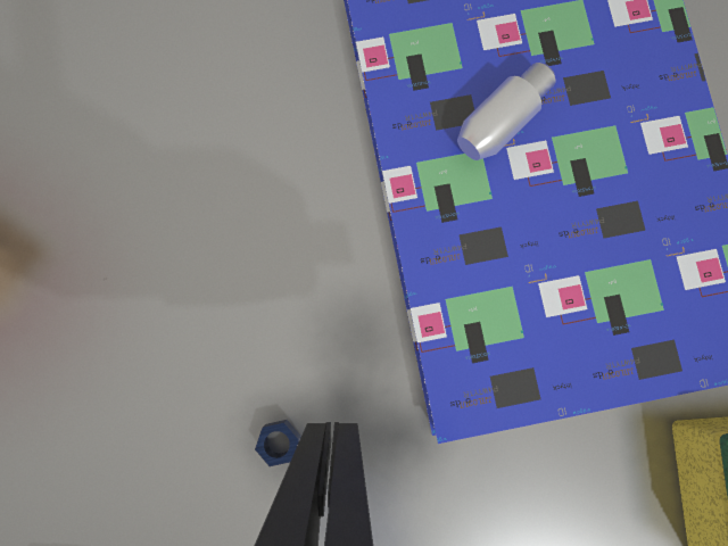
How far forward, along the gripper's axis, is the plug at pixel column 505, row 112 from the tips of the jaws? 79 millimeters.
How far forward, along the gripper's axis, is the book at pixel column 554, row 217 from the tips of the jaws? 78 millimeters.
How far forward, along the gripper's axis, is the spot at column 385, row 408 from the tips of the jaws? 54 millimeters.
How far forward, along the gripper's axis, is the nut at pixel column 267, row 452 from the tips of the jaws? 40 millimeters.
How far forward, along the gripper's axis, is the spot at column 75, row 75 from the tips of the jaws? 124 millimeters.
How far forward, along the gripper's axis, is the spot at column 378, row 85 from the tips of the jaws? 104 millimeters.
